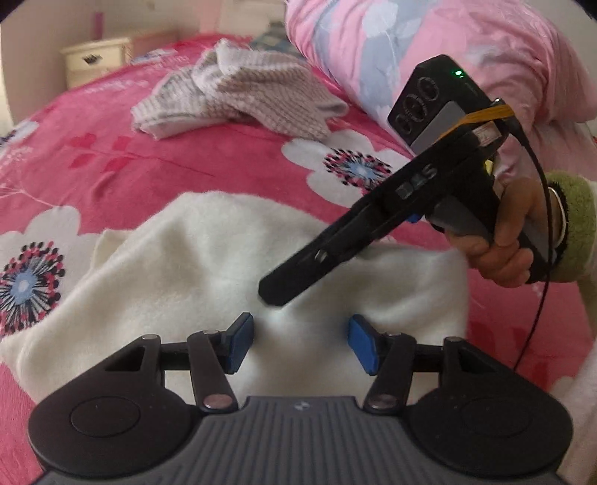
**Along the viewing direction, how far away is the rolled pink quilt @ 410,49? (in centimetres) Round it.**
36 cm

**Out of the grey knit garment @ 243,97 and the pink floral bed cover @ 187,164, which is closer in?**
The pink floral bed cover

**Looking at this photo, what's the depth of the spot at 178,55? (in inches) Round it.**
28 in

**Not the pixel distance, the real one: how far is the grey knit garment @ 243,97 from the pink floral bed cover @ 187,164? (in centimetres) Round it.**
16 cm

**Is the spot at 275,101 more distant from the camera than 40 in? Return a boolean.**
False

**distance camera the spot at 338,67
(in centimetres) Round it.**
57 cm

